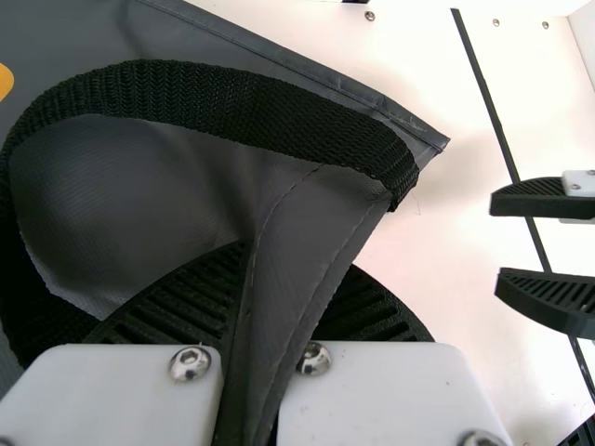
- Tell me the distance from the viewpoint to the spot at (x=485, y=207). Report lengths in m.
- It's 0.478 meters away.
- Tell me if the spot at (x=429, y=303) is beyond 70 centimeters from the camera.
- no
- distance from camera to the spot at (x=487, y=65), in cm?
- The camera is 53.9 centimeters from the spot at (x=487, y=65).
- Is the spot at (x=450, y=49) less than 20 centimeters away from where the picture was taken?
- no
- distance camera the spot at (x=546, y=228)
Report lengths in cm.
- Roughly 52.2 centimeters.
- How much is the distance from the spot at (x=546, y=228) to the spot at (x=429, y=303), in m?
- 0.253 meters or so.
